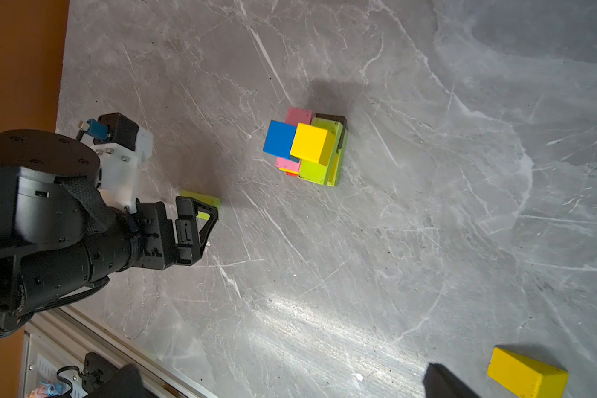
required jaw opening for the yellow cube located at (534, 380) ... 0.033 m
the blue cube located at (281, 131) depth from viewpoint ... 0.276 m
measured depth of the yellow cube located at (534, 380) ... 0.242 m
